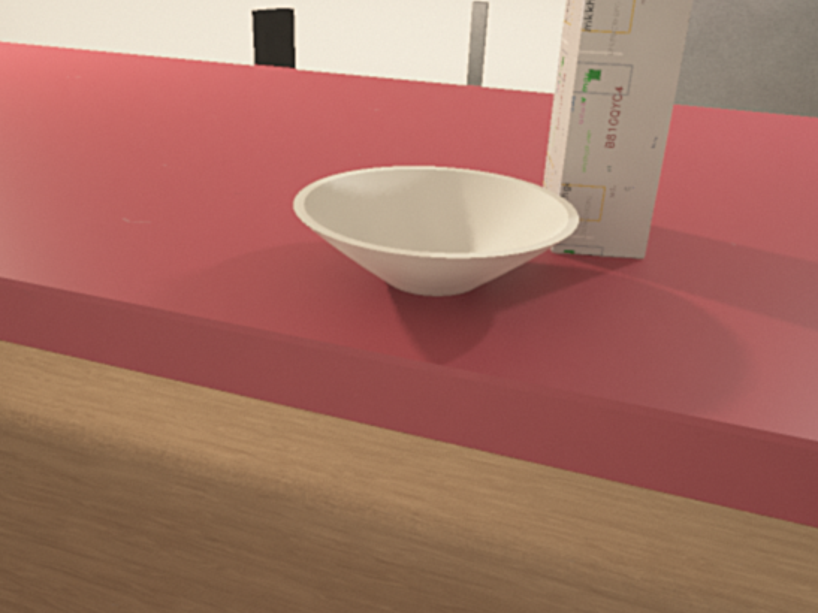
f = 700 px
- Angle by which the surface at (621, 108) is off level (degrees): 90 degrees
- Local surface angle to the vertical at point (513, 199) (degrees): 47 degrees
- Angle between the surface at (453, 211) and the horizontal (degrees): 40 degrees
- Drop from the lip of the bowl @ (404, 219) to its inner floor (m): 0.029 meters
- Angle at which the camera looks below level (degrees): 26 degrees
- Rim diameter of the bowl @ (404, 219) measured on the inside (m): 0.106 meters
